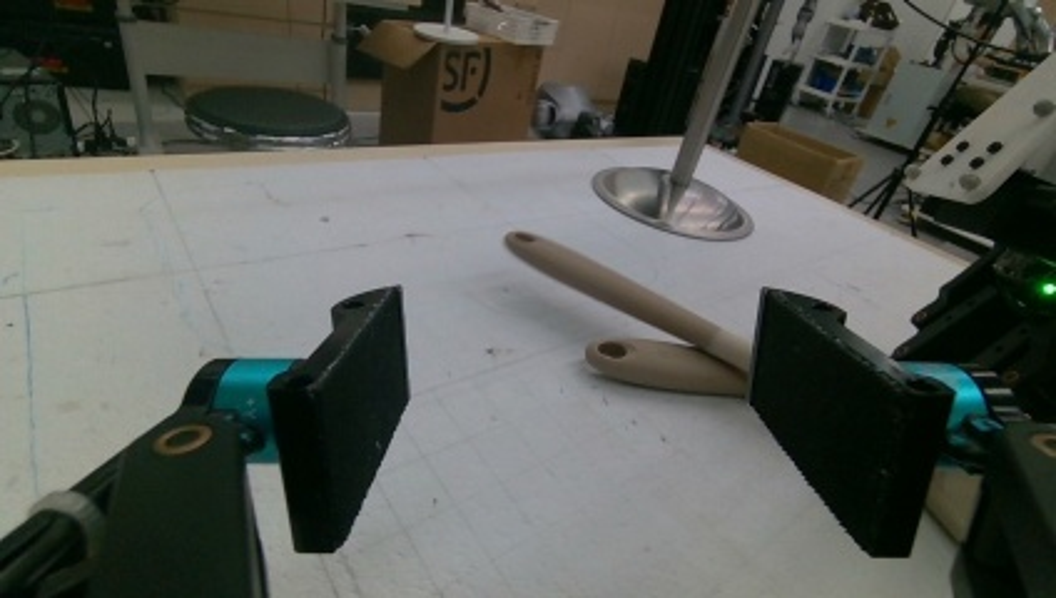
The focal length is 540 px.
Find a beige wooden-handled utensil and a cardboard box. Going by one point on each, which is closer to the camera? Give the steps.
Beige wooden-handled utensil: at (666, 367), depth ≈ 25.9 cm
Cardboard box: at (457, 88), depth ≈ 176.2 cm
Compare the depths: 25.9 < 176.2
Closer: beige wooden-handled utensil
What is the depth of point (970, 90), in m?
3.432
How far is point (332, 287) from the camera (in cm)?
28.3
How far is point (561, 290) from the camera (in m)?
0.327
